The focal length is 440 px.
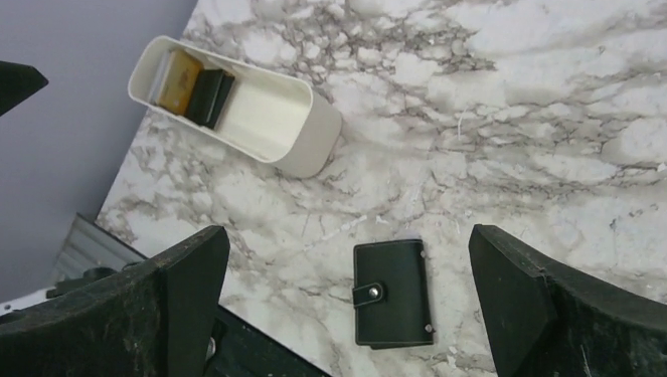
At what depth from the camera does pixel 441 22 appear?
0.513 meters

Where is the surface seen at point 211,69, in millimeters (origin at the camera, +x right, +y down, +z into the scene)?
(-183, -180, 672)

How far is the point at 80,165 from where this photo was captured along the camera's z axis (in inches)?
29.47

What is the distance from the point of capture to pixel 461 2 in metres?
0.506

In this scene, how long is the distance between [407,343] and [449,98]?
10.51 inches

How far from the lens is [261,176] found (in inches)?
23.31

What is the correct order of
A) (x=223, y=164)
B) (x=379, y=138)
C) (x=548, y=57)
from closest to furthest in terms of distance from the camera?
(x=548, y=57)
(x=379, y=138)
(x=223, y=164)

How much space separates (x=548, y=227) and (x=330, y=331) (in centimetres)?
25.5

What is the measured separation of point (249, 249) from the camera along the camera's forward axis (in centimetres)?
57.2

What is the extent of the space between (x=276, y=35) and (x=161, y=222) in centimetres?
32.5

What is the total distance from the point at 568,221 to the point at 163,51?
60.0 cm

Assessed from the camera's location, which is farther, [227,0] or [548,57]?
[227,0]

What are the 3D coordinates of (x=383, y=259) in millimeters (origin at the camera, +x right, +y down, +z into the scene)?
(53, 75, 456)

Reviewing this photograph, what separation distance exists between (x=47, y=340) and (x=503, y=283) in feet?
0.330

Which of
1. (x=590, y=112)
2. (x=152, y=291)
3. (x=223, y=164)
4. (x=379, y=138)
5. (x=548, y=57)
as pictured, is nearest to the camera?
(x=152, y=291)

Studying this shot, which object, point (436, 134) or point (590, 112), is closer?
point (590, 112)

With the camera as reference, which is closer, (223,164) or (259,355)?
(259,355)

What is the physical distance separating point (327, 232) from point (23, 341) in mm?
457

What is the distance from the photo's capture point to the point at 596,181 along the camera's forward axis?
386 millimetres

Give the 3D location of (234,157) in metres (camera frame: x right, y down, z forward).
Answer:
(-0.137, -0.044, 0.626)

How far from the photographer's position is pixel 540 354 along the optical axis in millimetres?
91

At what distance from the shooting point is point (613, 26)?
411mm

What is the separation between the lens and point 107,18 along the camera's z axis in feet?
2.326
